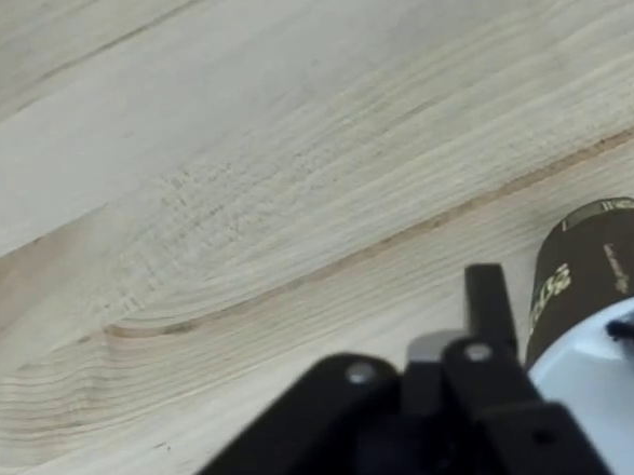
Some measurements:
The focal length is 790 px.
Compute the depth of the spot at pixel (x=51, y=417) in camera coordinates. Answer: about 13.9 in
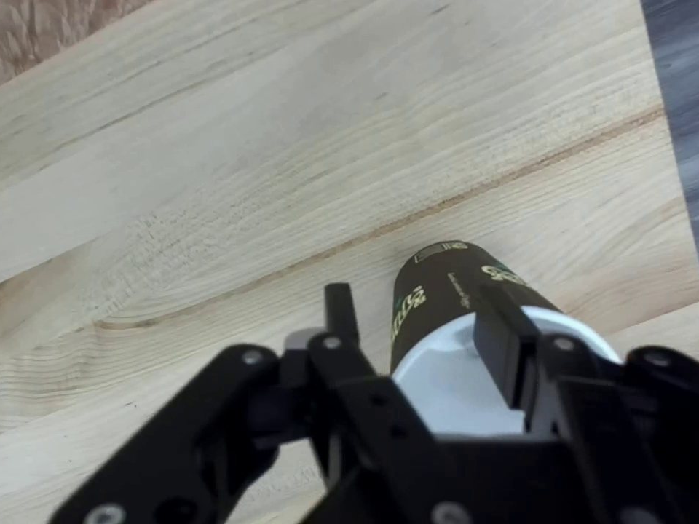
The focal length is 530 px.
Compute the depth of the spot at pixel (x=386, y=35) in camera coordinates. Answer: about 9.7 in
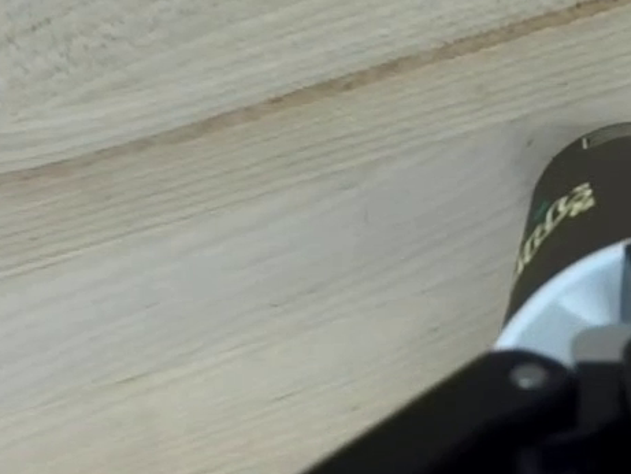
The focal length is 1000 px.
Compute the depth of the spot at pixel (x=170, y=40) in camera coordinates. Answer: about 11.1 in
